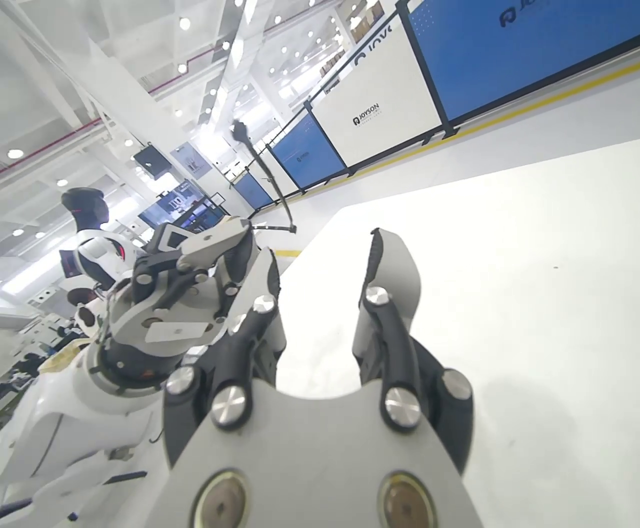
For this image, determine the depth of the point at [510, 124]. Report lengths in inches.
64.5 inches
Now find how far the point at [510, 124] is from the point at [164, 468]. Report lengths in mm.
3301 millimetres
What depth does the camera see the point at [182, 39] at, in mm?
4663 millimetres
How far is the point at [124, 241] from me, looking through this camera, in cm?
134.3 centimetres
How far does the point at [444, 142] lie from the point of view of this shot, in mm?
2072 millimetres
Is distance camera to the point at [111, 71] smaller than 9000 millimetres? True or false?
true
